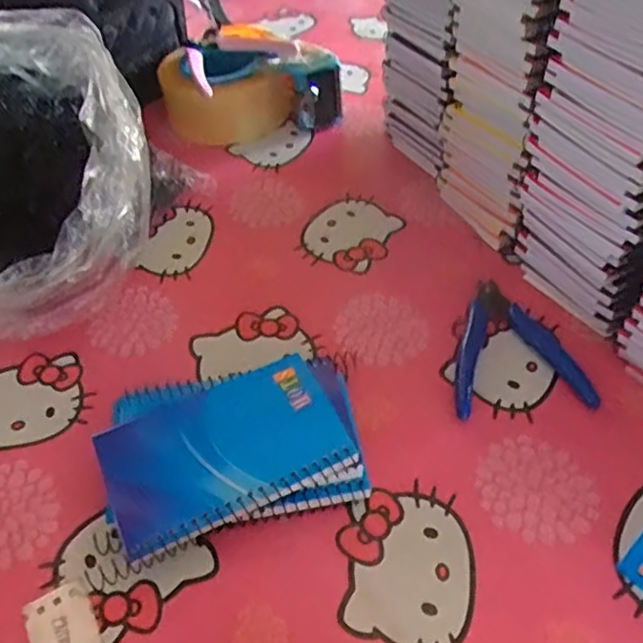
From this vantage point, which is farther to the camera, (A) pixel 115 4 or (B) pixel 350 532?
(A) pixel 115 4

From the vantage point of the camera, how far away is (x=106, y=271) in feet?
1.443

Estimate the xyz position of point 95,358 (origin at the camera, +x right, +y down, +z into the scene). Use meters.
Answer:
(-0.155, 0.025, 0.463)

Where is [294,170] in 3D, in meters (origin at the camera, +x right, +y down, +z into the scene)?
(-0.025, -0.136, 0.607)

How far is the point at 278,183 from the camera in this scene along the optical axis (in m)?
0.585

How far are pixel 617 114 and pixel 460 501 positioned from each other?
0.756ft

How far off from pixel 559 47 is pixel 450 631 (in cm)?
32.3

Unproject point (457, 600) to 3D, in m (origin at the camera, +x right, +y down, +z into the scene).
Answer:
(0.068, 0.141, 0.339)

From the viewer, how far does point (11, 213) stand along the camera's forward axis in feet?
1.590

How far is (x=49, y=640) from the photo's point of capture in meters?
0.334

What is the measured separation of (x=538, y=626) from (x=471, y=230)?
11.99 inches

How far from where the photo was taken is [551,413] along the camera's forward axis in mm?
413

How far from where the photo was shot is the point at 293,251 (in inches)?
20.39

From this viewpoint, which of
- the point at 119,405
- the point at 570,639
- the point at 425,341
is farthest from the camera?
the point at 425,341

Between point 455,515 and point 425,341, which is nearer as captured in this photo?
point 455,515

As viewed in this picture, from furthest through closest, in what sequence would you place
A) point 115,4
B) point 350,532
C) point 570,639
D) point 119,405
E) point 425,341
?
point 115,4 > point 425,341 > point 119,405 > point 350,532 > point 570,639

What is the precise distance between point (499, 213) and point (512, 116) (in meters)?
0.077

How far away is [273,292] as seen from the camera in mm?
490

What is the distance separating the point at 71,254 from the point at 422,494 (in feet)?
0.812

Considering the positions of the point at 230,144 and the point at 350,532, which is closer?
the point at 350,532

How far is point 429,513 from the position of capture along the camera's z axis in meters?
0.372

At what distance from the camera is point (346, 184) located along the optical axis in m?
0.579

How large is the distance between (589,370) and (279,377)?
0.658ft
